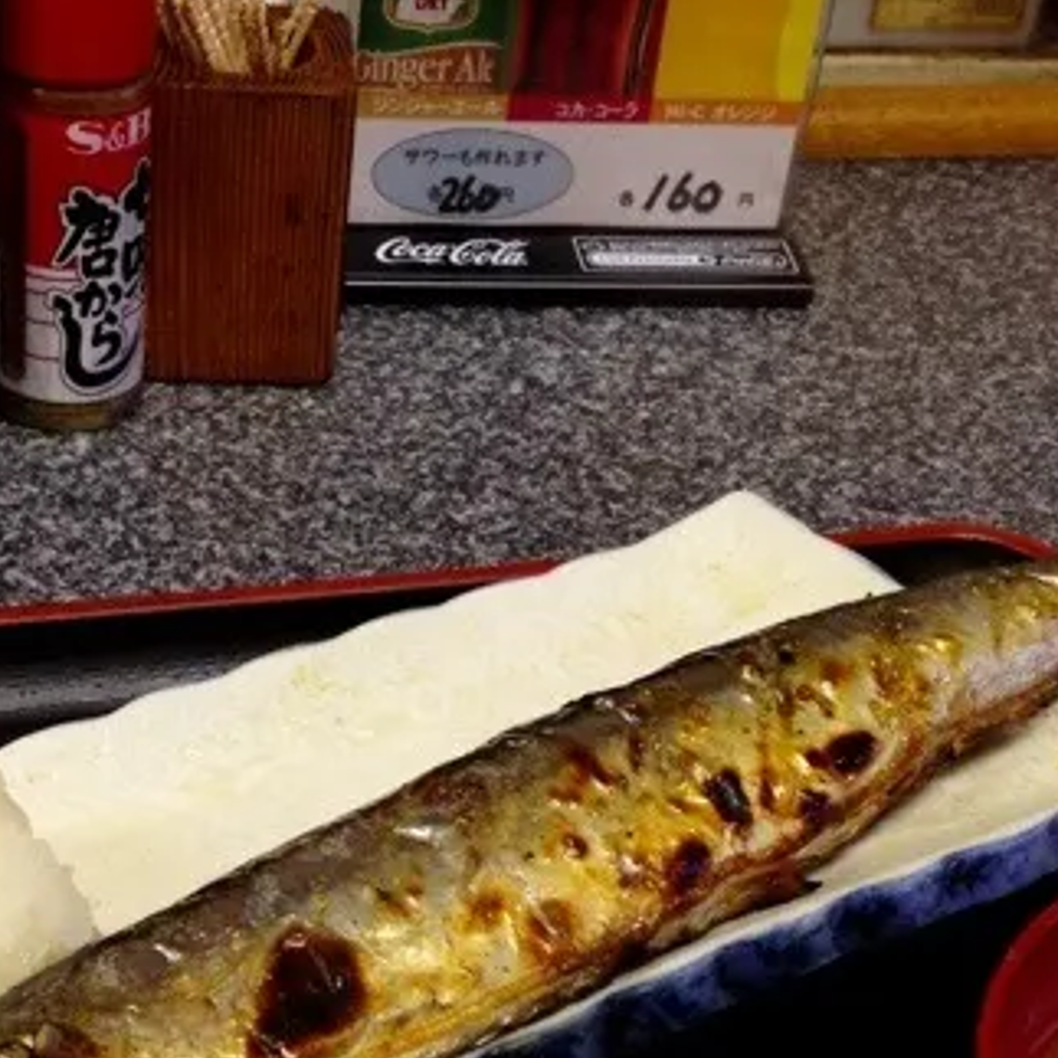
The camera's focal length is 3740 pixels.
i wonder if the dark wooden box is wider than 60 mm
Nope
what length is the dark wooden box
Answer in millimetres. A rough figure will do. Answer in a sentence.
The real-world length of the dark wooden box comes to approximately 71 mm.
